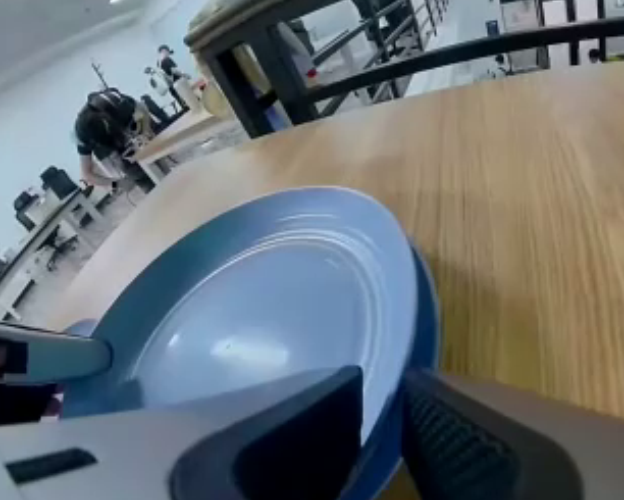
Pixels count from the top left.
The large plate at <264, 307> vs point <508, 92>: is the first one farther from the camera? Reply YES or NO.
NO

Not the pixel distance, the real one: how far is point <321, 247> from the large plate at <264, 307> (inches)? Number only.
2.1

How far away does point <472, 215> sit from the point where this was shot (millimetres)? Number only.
213

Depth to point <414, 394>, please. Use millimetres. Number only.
91

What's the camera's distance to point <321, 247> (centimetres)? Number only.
19.7

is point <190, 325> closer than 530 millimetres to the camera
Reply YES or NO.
YES

